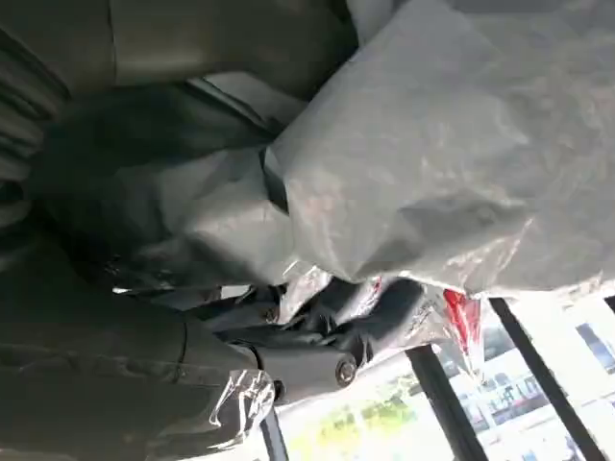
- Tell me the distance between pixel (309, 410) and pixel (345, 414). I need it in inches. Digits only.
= 14.5
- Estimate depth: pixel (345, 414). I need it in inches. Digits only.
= 144.9
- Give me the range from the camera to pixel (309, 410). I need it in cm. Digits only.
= 386.3
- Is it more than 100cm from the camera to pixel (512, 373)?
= yes
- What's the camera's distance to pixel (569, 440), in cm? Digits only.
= 274.5
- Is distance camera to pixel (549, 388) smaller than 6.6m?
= yes
